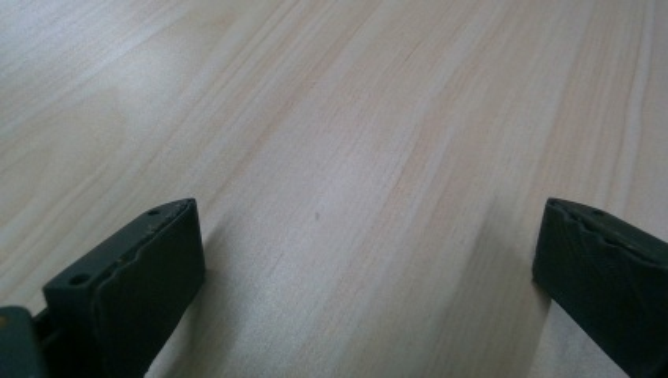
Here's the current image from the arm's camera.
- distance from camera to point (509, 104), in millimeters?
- 125 millimeters.
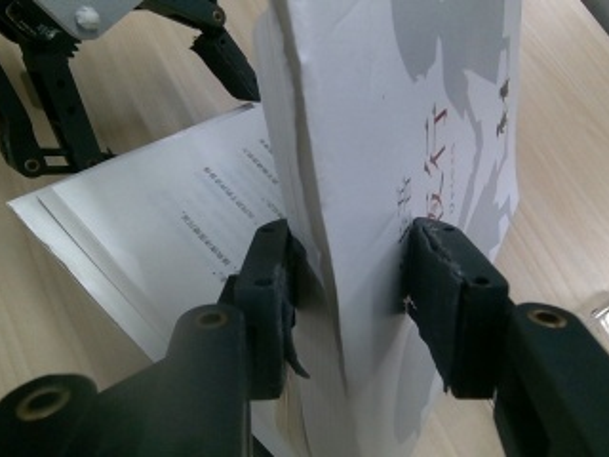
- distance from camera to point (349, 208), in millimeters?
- 85 millimeters.
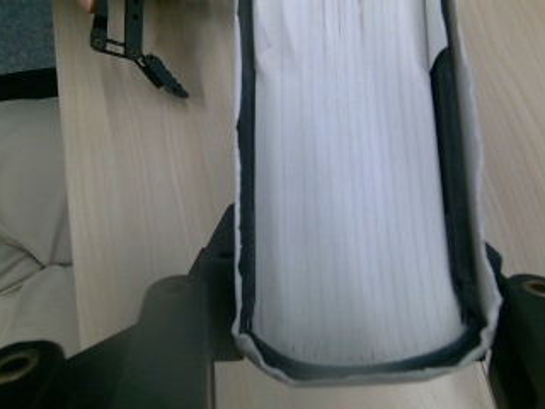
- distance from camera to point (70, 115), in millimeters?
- 310 millimeters.
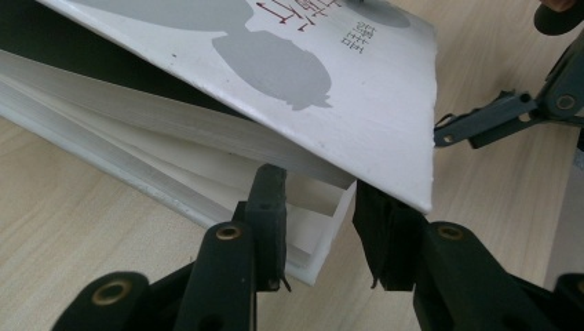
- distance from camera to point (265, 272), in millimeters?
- 73 millimeters.
